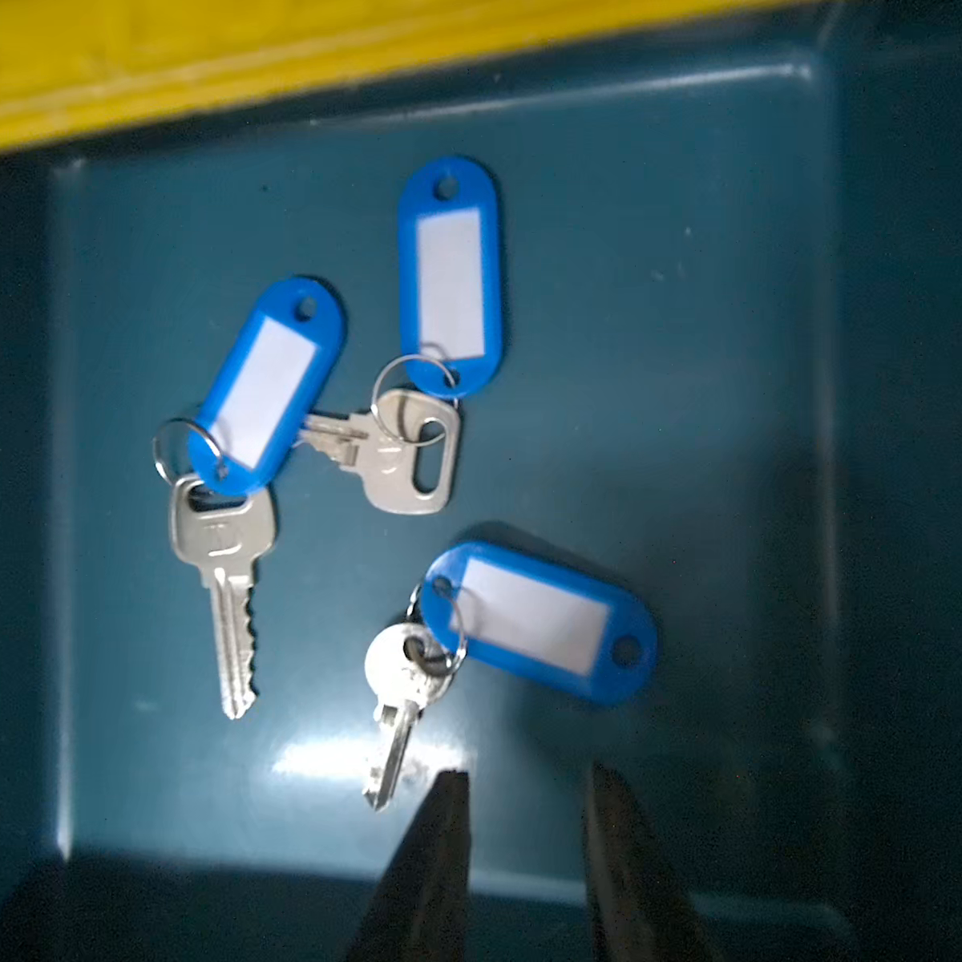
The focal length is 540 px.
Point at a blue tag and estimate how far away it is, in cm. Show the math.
Pixel: (447, 212)
Edge pixels: (400, 279), (500, 277)
Apparent size = √((500 − 400)² + (279 − 277)²) = 100 px
Real size ≈ 2.3 cm
Distance from the camera = focal length × real size / apparent size = 540 × 2.3 / 100 = 12.4 cm
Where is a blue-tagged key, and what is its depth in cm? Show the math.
Pixel: (554, 626)
Edge pixels: (425, 579), (655, 661)
Apparent size = √((655 − 425)² + (661 − 579)²) = 244 px
Real size ≈ 5.1 cm
Distance from the camera = focal length × real size / apparent size = 540 × 5.1 / 244 = 11.3 cm
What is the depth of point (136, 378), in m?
0.14
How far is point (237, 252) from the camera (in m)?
0.13
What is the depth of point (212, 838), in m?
0.13
